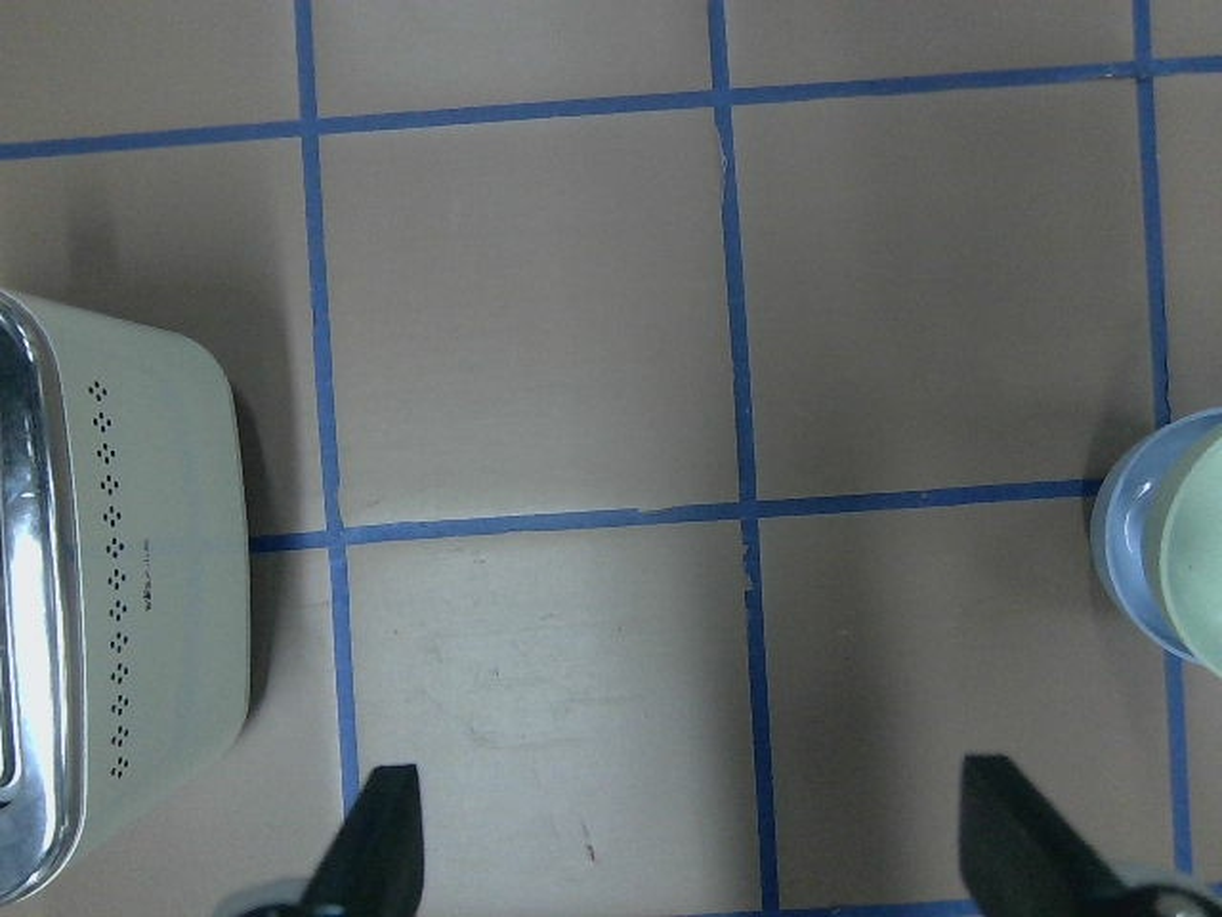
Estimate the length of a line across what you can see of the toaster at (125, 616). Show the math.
Actual span ~ 22.8 cm
Opposite edges: (125, 321), (125, 820)
Span in pixels = 820 - 321 = 499 px
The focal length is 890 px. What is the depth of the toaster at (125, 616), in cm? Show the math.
Depth = focal length * actual span / span in pixels = 890 * 22.8 / 499 = 40.7 cm
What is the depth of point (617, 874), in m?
0.52
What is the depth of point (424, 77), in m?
0.52
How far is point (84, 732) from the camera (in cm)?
35.6
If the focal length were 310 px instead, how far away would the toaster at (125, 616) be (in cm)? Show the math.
Depth = focal length * actual span / span in pixels = 310 * 22.8 / 499 = 14.2 cm
